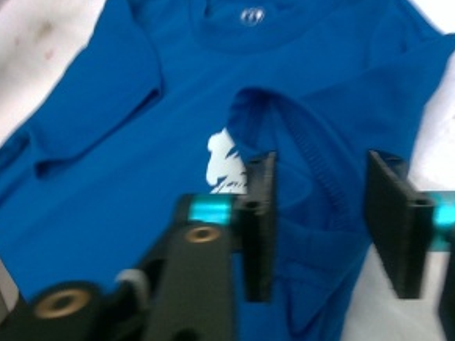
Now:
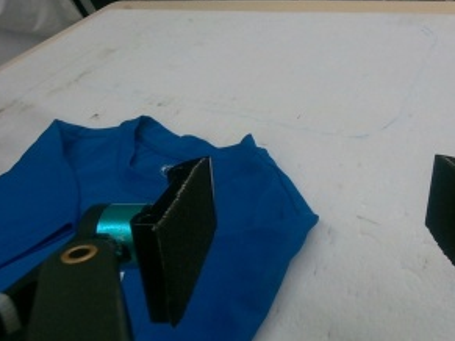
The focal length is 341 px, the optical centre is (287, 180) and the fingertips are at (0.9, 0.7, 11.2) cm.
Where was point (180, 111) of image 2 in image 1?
out of view
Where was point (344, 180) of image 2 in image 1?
out of view
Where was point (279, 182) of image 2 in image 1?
[397, 6]
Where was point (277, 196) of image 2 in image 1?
[396, 24]
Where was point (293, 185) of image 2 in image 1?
[416, 8]
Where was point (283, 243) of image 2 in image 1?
[412, 78]
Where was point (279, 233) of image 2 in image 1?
[405, 68]
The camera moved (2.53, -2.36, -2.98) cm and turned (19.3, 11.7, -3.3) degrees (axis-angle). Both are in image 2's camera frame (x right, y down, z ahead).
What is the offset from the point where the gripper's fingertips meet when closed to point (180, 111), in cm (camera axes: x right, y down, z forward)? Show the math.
Same point in image 1: out of view, so can't triangulate
Depth ~ 32.6 cm
Right of the camera = (x - centre x) * depth / focal length = (180 - 287) * 32.6 / 341 = -10.2 cm
Down from the camera = (y - centre y) * depth / focal length = (111 - 180) * 32.6 / 341 = -6.6 cm
From the fingertips = (right, down, depth) - fingertips = (-10.2, -6.6, 32.6) - (0.9, 0.7, 11.2) = (-11.1, -7.3, 21.4) cm
Between the fingers? no
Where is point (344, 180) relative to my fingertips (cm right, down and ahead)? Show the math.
Same point in image 1: out of view, so can't triangulate
Depth ~ 22.4 cm
Right of the camera = (x - centre x) * depth / focal length = (344 - 287) * 22.4 / 341 = 3.7 cm
Down from the camera = (y - centre y) * depth / focal length = (180 - 180) * 22.4 / 341 = 0.0 cm
From the fingertips = (right, down, depth) - fingertips = (3.7, 0.0, 22.4) - (0.9, 0.7, 11.2) = (2.8, -0.7, 11.2) cm
Between the fingers? no
